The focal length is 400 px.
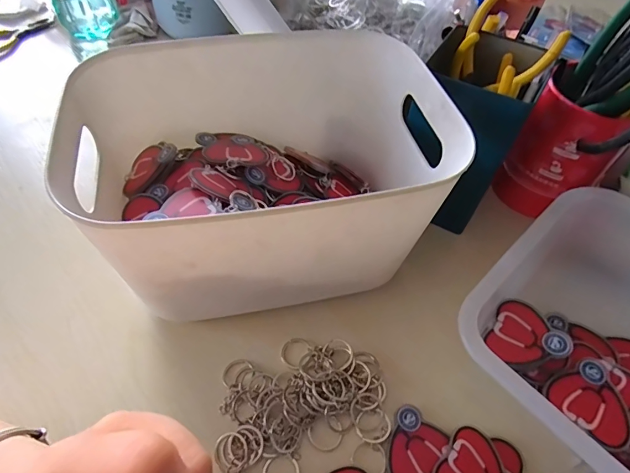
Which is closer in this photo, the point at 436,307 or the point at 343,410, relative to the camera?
the point at 343,410

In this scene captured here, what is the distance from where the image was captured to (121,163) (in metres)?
0.335

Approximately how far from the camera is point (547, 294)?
33.9 centimetres

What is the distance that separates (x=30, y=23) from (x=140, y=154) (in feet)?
1.481

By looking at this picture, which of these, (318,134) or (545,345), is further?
(318,134)

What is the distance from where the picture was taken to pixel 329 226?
0.234 m

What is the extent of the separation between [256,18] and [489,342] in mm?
388

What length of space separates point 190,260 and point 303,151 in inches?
8.08

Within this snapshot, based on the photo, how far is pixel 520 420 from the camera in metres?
0.297

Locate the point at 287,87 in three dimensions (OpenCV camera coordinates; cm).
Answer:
(-2.5, -12.9, 35.0)

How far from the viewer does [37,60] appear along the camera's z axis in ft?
2.005

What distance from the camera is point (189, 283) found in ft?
0.859

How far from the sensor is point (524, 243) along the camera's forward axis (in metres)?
0.307

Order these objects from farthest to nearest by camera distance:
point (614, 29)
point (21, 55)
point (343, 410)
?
point (21, 55), point (614, 29), point (343, 410)

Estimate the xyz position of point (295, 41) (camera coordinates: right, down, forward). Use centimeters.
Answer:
(-1.6, -15.5, 32.1)

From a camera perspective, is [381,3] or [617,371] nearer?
[617,371]

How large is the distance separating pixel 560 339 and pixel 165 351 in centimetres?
29.8

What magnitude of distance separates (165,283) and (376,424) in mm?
180

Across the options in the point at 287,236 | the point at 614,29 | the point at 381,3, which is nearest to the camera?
the point at 287,236

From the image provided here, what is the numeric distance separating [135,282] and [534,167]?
0.361 meters

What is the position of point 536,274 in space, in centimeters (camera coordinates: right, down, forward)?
(18.5, 3.2, 34.3)

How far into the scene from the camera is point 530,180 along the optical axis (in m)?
0.397

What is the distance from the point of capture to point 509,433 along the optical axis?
0.958 feet
